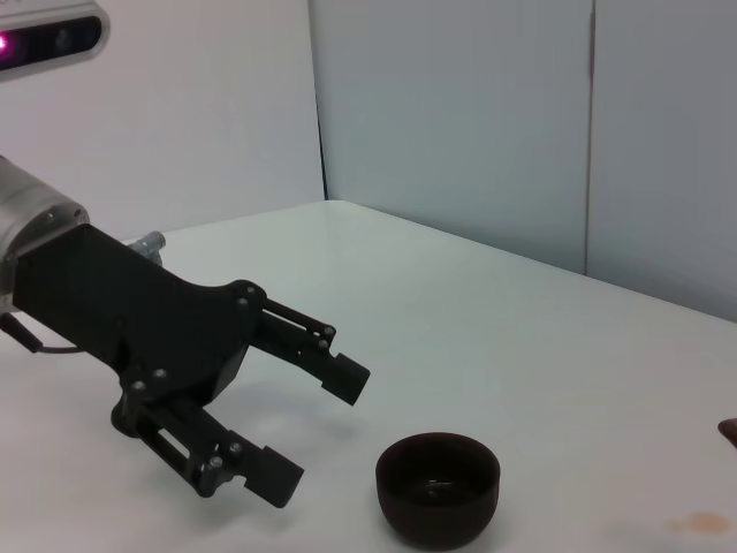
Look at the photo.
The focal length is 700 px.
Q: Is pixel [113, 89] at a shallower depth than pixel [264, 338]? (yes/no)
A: No
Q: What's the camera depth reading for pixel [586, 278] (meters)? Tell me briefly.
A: 0.568 meters, roughly.
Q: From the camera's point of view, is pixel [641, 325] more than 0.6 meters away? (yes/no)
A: No
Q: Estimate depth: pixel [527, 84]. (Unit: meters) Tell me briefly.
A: Depth: 0.595 meters.
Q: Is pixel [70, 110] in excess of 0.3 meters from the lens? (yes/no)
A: Yes
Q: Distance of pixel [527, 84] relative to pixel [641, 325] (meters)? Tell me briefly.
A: I'd say 0.235 meters.
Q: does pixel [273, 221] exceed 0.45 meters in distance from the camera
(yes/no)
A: Yes
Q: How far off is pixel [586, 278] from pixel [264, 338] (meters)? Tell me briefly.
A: About 0.327 meters apart.
